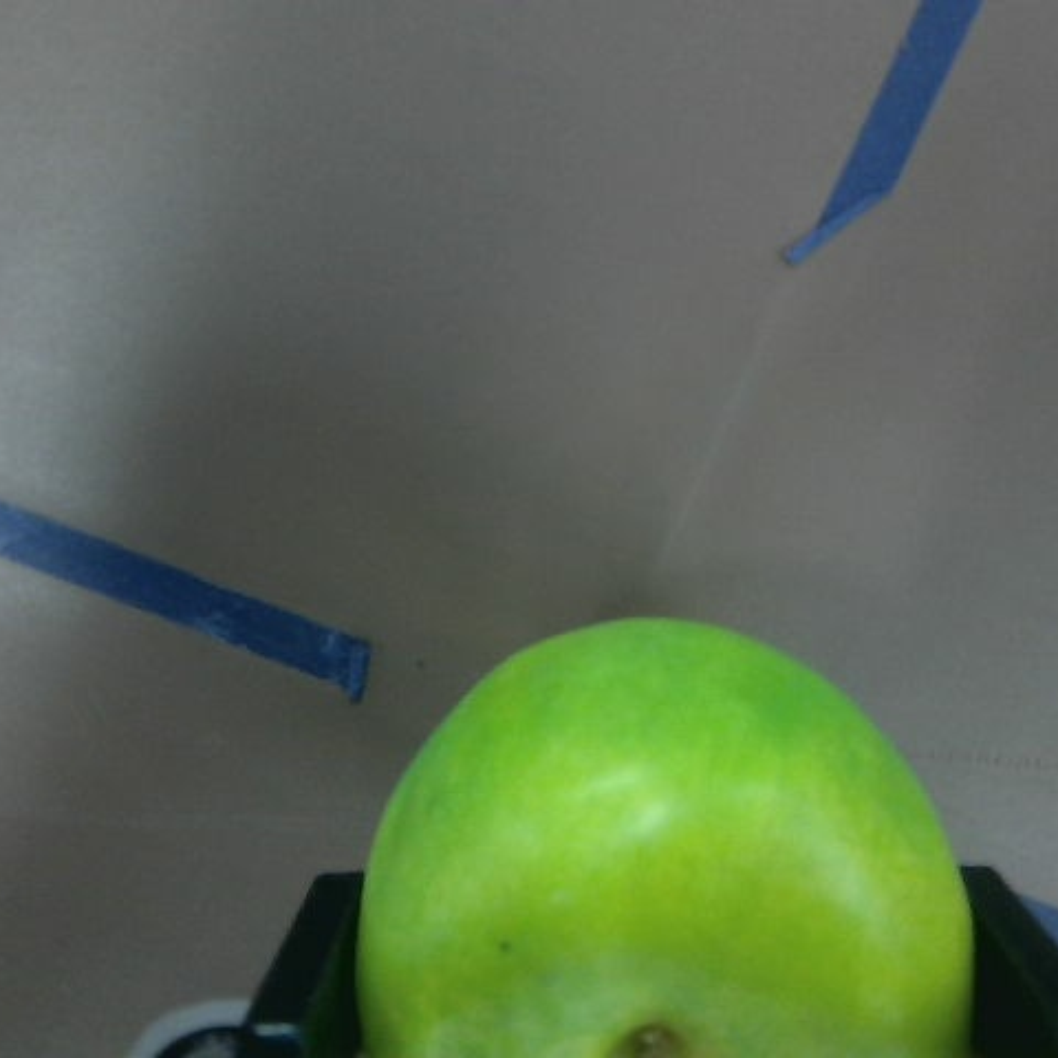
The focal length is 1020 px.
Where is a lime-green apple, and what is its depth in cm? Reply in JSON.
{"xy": [655, 847], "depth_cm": 12.6}
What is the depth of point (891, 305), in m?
0.183
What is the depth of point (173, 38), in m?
0.170
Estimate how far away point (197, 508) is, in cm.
18.5
